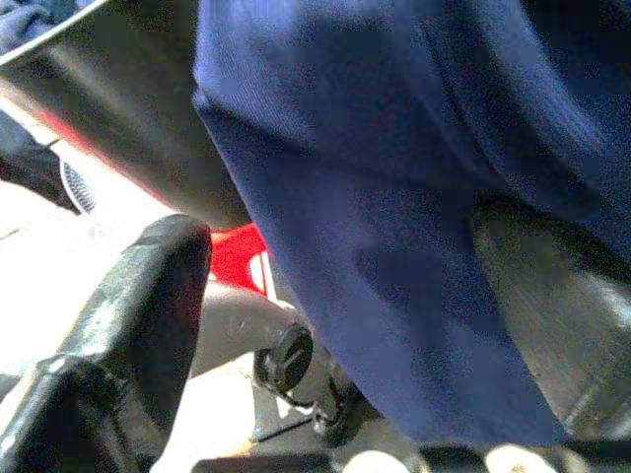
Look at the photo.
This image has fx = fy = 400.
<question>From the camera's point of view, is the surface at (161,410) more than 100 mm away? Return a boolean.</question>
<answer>False</answer>
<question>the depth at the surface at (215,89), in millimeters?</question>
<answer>103 mm, roughly.</answer>
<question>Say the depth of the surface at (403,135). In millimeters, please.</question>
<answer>I'd say 86 mm.</answer>
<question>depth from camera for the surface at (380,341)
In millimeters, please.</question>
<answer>That's 144 mm.</answer>
